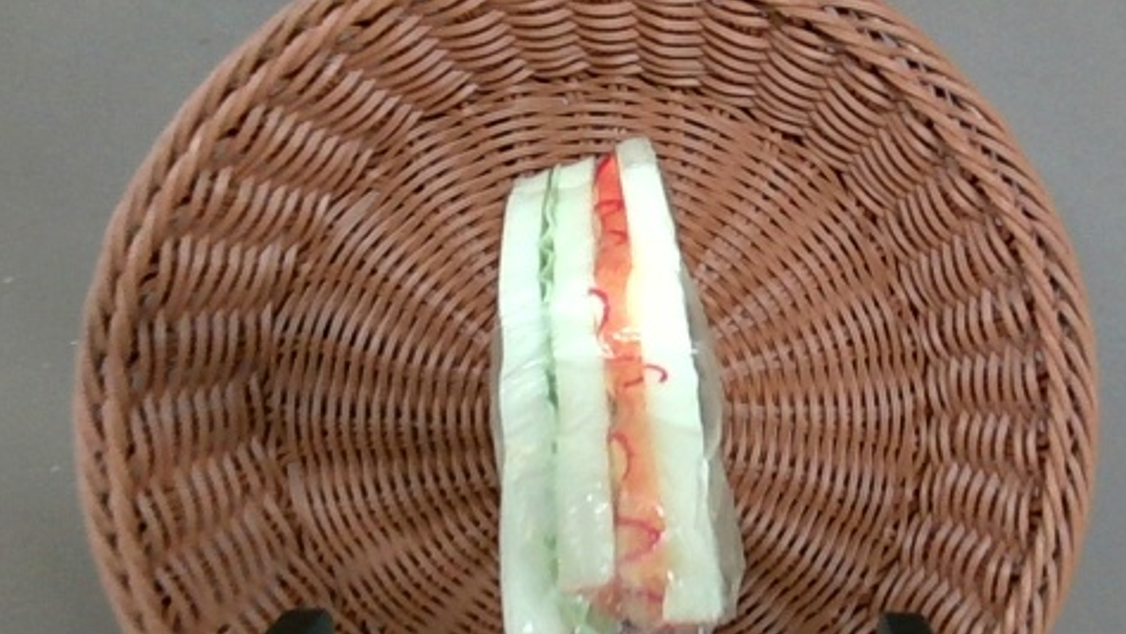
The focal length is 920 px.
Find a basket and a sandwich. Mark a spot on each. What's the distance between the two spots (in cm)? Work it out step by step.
Basket: pixel (271, 345), depth ≈ 29.9 cm
Sandwich: pixel (604, 416), depth ≈ 21.4 cm
Offset in the image plane ≈ 11.7 cm
Depth offset = 29.9 - 21.4 = 8.5 cm
Straight-line distance = sqrt(offset in the image plane^2 + depth offset^2) = sqrt(11.7^2 + 8.5^2) = 14.5 cm
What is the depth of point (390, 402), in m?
0.302
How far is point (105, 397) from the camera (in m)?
0.259
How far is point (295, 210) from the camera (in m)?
0.288
